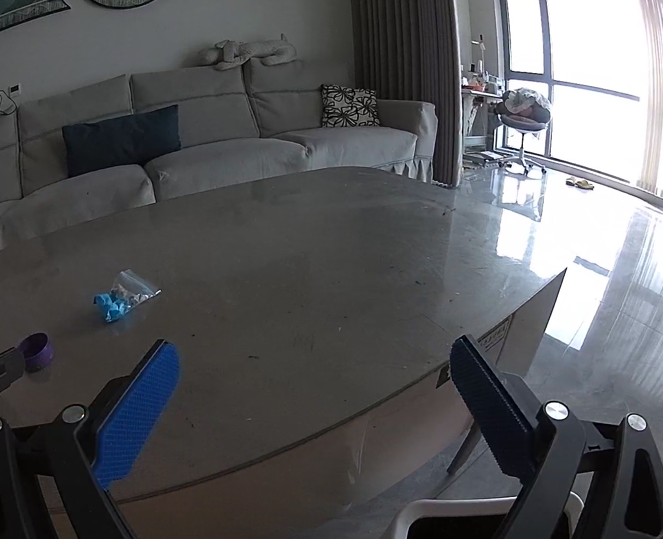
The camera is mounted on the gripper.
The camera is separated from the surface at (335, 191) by 27 inches.
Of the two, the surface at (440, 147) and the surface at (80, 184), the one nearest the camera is the surface at (80, 184).
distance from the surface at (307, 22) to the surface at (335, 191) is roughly 86 inches
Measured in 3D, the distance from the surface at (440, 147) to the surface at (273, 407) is 87 inches.
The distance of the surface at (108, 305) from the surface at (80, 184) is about 46 inches.
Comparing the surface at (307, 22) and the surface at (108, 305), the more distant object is the surface at (307, 22).
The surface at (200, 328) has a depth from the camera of 12 inches.
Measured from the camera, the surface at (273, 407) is 9 inches away.
